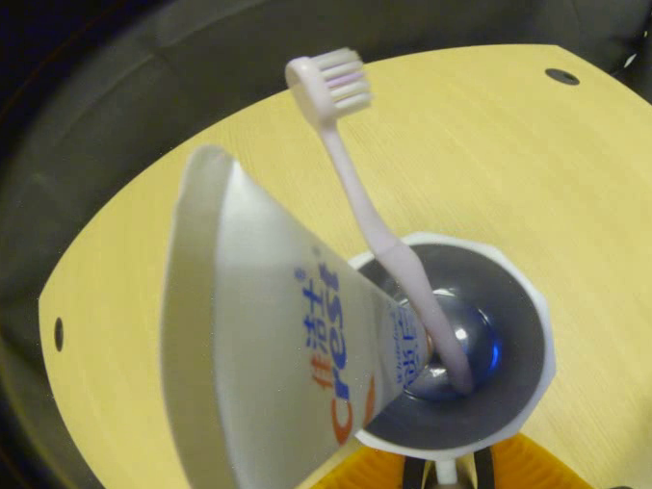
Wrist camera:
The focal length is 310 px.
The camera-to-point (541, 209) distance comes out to 21 cm.
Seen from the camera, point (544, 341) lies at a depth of 8 cm.
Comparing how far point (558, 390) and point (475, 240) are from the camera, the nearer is point (558, 390).
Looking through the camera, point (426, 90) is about 32 cm away.
